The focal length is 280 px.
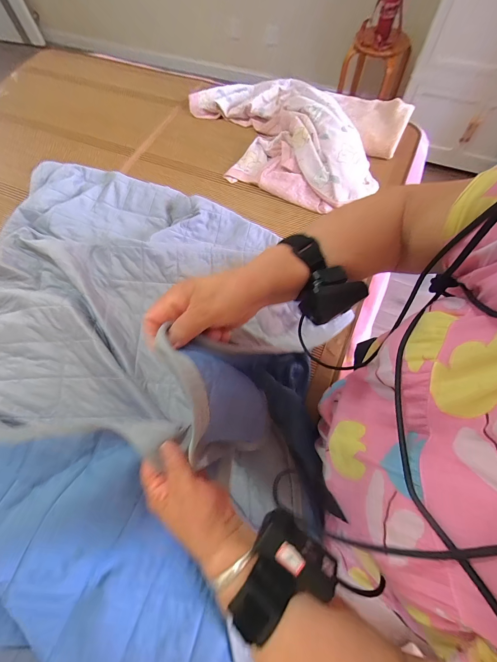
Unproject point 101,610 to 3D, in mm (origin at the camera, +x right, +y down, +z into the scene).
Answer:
(-201, 383, 387)

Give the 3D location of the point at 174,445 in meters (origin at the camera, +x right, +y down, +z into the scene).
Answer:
(-0.075, 0.117, 0.288)

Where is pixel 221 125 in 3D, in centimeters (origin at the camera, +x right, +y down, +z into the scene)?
(-10.1, -76.1, 104.3)

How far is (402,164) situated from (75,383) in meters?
1.177

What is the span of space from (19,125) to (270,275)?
1.370 meters

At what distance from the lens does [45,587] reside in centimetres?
38.0

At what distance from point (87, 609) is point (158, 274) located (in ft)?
2.169

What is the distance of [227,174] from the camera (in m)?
0.930

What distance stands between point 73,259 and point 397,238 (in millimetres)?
758

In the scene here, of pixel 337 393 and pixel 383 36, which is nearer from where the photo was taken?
pixel 337 393

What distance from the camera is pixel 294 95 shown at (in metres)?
0.964

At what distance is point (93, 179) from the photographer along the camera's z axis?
0.937 meters

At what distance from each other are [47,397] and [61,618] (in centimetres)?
41.4

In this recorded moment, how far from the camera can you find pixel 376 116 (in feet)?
2.985

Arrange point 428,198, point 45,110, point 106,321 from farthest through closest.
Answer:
point 45,110 > point 106,321 > point 428,198

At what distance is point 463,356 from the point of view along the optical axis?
221mm

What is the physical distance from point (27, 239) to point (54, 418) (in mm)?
508

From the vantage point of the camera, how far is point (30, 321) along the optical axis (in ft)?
2.303

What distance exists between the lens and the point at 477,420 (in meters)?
0.210

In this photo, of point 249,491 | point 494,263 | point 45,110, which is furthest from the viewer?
point 45,110

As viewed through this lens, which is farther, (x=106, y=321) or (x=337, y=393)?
(x=106, y=321)

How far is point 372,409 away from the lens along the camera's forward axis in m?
0.326

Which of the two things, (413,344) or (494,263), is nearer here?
(494,263)
